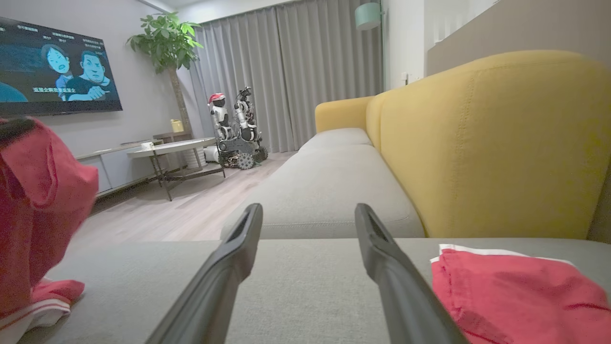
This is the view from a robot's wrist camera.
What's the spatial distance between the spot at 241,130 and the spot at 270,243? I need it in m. about 2.734 m
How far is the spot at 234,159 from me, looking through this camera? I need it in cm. about 304.8 cm
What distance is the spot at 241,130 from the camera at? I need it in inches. about 116.4 in
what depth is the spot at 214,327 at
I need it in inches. about 2.5 in
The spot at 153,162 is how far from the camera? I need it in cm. about 249.5 cm
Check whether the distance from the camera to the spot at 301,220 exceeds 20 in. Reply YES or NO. YES
